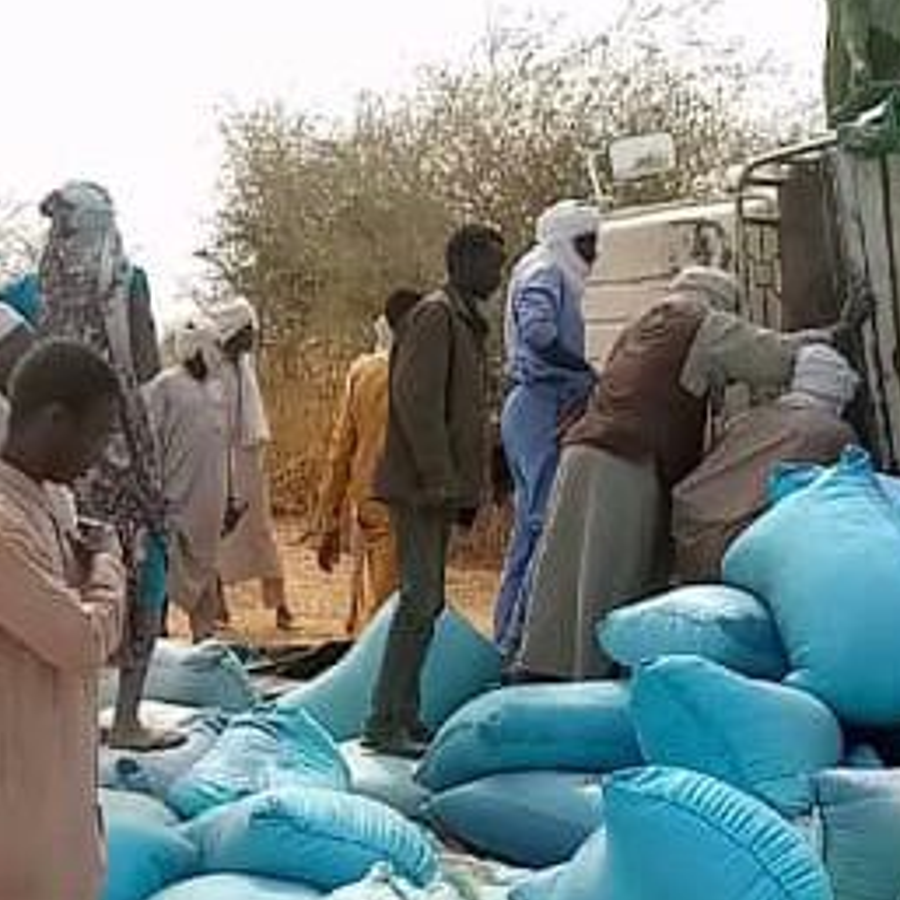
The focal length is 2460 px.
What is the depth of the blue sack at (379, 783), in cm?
644.5
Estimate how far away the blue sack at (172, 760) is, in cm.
623.8
